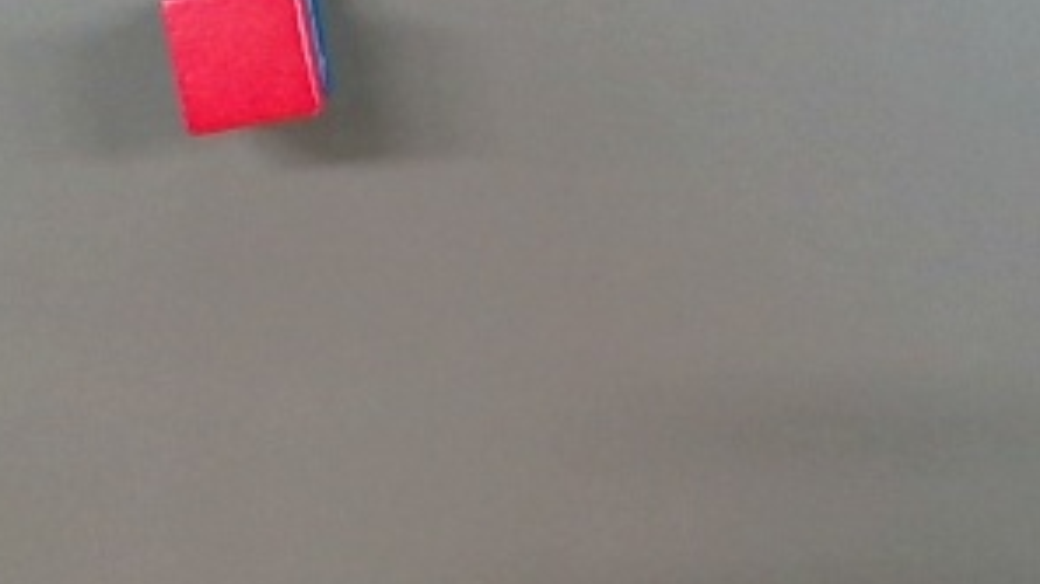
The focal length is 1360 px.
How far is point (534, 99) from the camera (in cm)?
57.5
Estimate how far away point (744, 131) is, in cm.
58.0
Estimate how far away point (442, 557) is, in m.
0.64
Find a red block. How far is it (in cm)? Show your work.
Position in the image: (246, 33)
Edges: (174, 64), (319, 40)
Apparent span = √((319 - 174)² + (64 - 40)²) = 147 px
Real span ≈ 5.4 cm
Distance from the camera = focal length × real span / apparent span = 1360 × 5.4 / 147 = 50.0 cm
